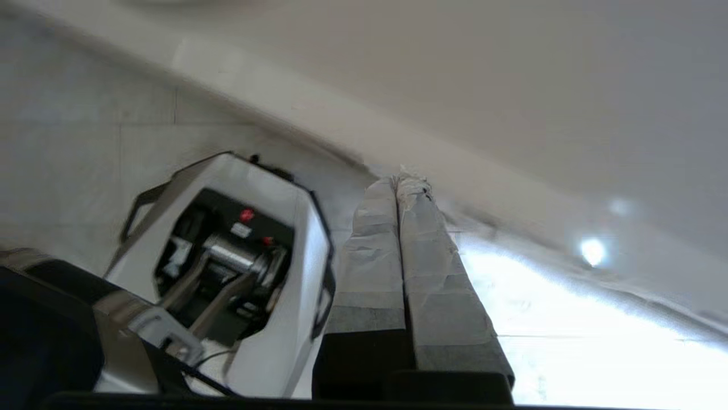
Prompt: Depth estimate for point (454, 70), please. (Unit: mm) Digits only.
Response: 238

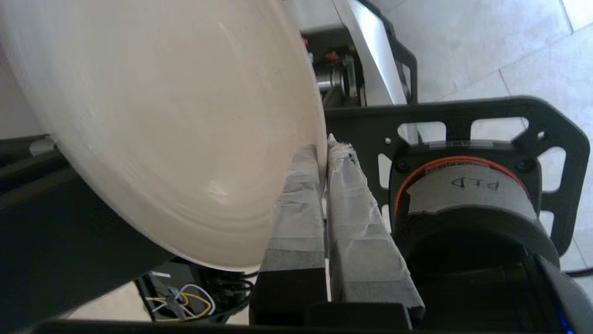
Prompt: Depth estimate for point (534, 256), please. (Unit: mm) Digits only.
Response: 139

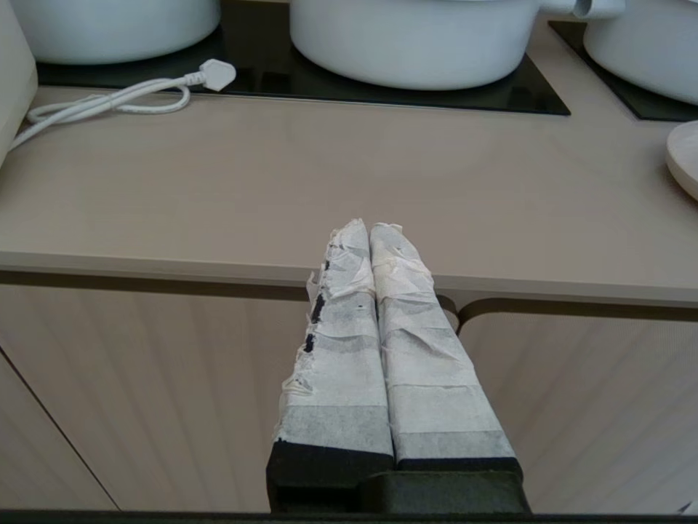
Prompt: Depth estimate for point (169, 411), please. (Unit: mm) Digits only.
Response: 502

